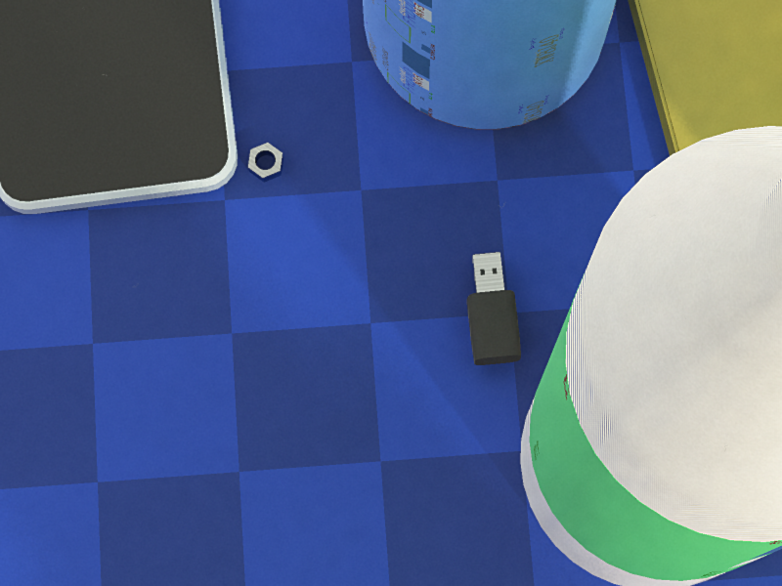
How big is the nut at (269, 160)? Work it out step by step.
Real size ≈ 1.1 cm
Edge pixels: (248, 169), (283, 155)
Apparent size = sqrt((283 - 248)^2 + (169 - 155)^2) = 38 px
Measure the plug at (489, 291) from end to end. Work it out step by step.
Real size ≈ 3.2 cm
Edge pixels: (486, 253), (497, 362)
Apparent size = sqrt((497 - 486)^2 + (362 - 253)^2) = 110 px
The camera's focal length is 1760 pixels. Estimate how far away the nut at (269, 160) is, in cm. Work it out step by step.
Depth = focal length * real size / apparent size = 1760 * 1.1 / 38 = 50.9 cm
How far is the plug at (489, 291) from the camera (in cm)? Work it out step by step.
Depth = focal length * real size / apparent size = 1760 * 3.2 / 110 = 51.2 cm
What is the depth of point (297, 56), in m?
0.54
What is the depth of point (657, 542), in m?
0.39
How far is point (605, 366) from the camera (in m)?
0.32
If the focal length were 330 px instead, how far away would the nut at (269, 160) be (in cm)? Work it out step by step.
Depth = focal length * real size / apparent size = 330 * 1.1 / 38 = 9.6 cm
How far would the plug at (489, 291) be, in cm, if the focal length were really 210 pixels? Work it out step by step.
Depth = focal length * real size / apparent size = 210 * 3.2 / 110 = 6.1 cm
